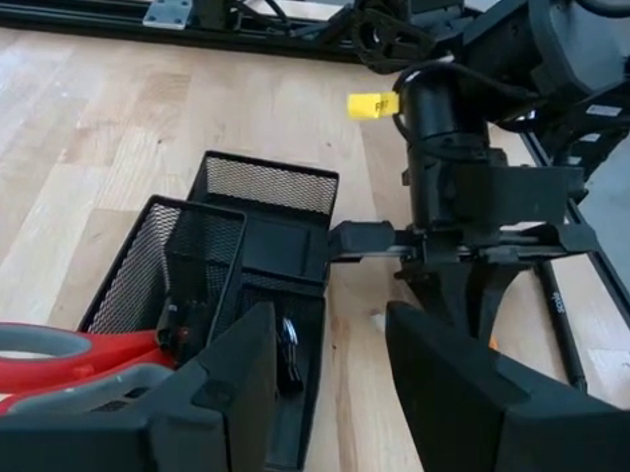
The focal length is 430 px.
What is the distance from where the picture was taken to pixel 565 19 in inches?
9.19

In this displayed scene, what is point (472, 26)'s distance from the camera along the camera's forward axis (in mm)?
274

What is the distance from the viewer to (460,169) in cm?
26.0

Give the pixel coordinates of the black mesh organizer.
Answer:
[250, 249]

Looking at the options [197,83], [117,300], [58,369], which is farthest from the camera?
[197,83]

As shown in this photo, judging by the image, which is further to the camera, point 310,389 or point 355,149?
point 355,149

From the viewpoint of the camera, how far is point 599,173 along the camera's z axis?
1.99 meters

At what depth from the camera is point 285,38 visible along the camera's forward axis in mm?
525

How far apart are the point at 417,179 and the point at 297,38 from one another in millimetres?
335

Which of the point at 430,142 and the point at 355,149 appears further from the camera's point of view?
the point at 355,149

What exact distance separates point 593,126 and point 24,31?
0.74m

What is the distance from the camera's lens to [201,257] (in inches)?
8.93

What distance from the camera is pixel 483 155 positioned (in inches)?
10.80

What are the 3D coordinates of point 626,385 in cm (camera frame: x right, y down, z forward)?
(21.2, 10.3, 30.6)

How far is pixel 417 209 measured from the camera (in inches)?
10.94

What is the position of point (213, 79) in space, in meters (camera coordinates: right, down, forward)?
(-0.115, -0.176, 0.480)

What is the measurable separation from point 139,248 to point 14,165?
0.747 ft

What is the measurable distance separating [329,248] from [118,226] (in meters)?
0.17
